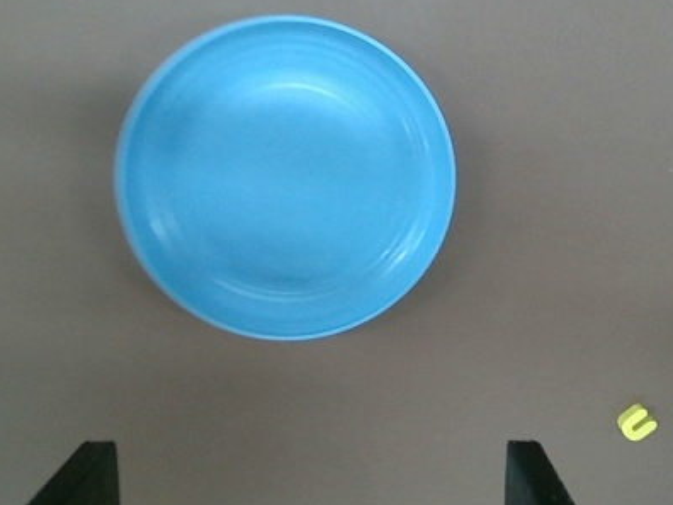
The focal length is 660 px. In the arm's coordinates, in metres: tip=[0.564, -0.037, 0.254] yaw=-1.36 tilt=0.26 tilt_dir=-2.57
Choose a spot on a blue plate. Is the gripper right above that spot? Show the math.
Blue plate: pixel (288, 164)
Going straight down, the gripper lands at: (299, 175)
Gap right in the picture: about -0.007 m
Gap up in the picture: about 0.007 m
Picture right, in the arm's axes = (cos(yaw), sin(yaw)) = (cos(-1.36), sin(-1.36)) = (0.209, -0.978)
Picture up, in the arm's axes = (-sin(yaw), cos(yaw)) = (0.978, 0.209)
Move = gap right * picture right + gap up * picture up = -0.007 * (0.209, -0.978) + 0.007 * (0.978, 0.209) = (0.005, 0.008) m
Goal = tip + move = (0.564, -0.037) + (0.005, 0.008) = (0.569, -0.029) m
Length of the move = sqrt(0.005^2 + 0.008^2) = 0.009 m
Lined up (within 0.02 m)? 0.009 < 0.02, so yes
